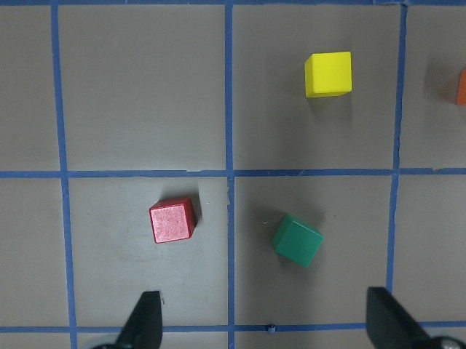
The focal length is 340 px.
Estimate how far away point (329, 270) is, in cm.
50.8
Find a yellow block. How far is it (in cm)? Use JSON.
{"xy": [328, 70], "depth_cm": 42.7}
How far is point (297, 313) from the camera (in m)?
0.515
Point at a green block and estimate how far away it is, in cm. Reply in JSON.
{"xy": [296, 241], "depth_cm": 45.0}
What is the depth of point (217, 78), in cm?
47.4
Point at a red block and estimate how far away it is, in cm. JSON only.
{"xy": [172, 216], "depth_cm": 44.9}
